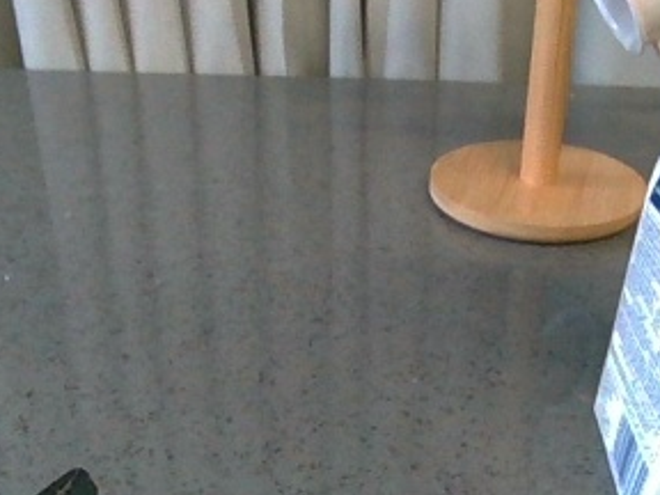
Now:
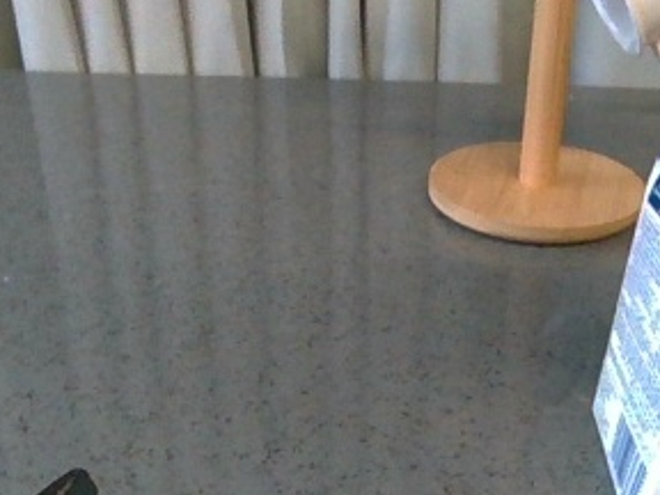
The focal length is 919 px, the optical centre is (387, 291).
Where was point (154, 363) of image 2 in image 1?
[154, 362]
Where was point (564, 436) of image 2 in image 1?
[566, 435]
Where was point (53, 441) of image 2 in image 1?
[53, 440]
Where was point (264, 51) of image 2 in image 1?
[265, 49]
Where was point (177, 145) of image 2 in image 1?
[177, 143]
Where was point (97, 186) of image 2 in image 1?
[97, 185]
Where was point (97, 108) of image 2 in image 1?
[97, 107]
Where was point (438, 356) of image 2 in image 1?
[439, 355]
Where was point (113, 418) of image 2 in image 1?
[113, 417]
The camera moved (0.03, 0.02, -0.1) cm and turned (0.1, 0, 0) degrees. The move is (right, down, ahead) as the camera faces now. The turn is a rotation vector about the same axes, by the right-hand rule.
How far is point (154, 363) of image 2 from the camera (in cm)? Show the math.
In image 1: (154, 362)
Lens distortion: small
Corrected for the turn = (154, 362) rotated by (-0.1, 0, 0) degrees = (154, 364)
Shift in y = 364 - 363 = 1 px, too small to triangulate
Estimated depth ≈ 38.7 cm
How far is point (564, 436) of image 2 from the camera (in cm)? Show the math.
In image 1: (566, 435)
Lens distortion: small
Corrected for the turn = (566, 435) rotated by (-0.1, 0, 0) degrees = (566, 437)
Shift in x = 566 - 564 = 2 px, too small to triangulate
Estimated depth ≈ 35.2 cm
